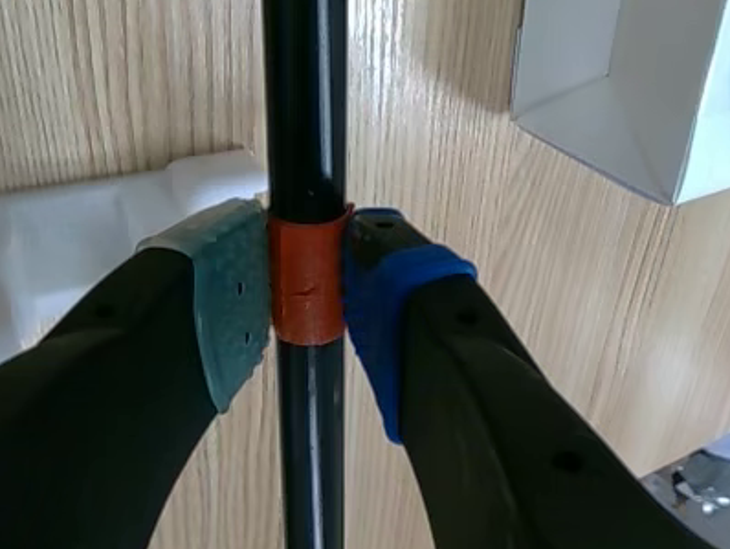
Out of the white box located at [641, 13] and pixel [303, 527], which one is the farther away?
white box located at [641, 13]
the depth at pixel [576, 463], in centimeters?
6.5
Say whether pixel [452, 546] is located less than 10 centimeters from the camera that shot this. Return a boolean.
true
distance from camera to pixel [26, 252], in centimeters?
18.9
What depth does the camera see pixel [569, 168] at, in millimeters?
299
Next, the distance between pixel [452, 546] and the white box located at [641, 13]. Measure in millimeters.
172
